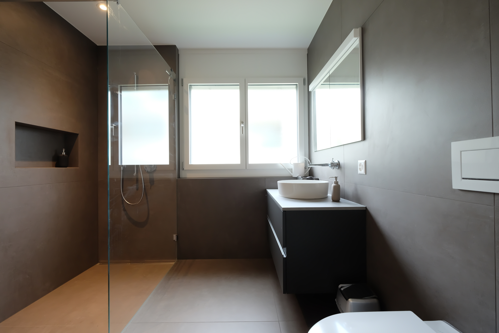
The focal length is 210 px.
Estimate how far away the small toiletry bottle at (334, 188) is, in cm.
151.7
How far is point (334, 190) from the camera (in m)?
1.485
